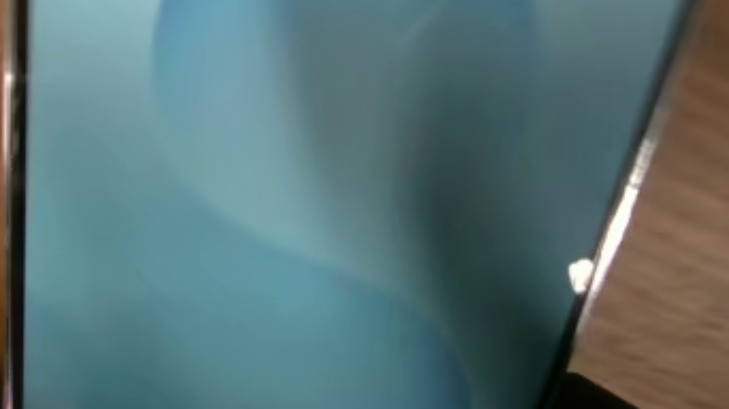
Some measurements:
Q: i need the depth for the phone near (316, 156)
Use a full sentence.
A: The camera depth at the phone near (316, 156) is 8.0 centimetres.
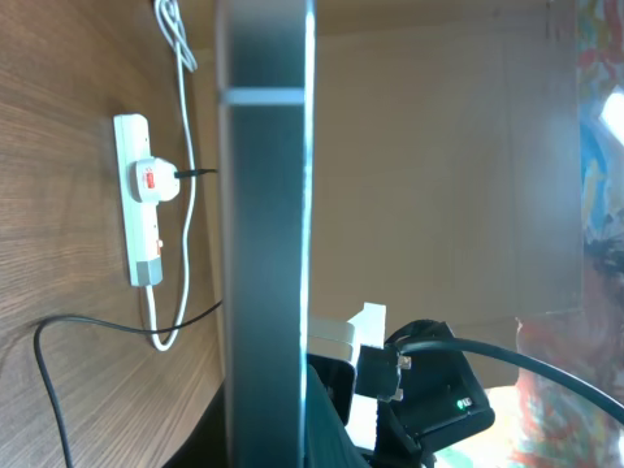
Q: i need the depth for the red-marked switch near (160, 243)
Use a full sentence.
A: The camera depth at the red-marked switch near (160, 243) is 51.8 centimetres.
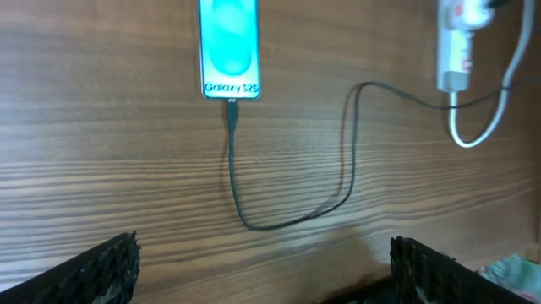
Q: i need the depth for the point at (161, 56)
Use a full sentence.
A: The camera depth at the point at (161, 56) is 29.1 centimetres.
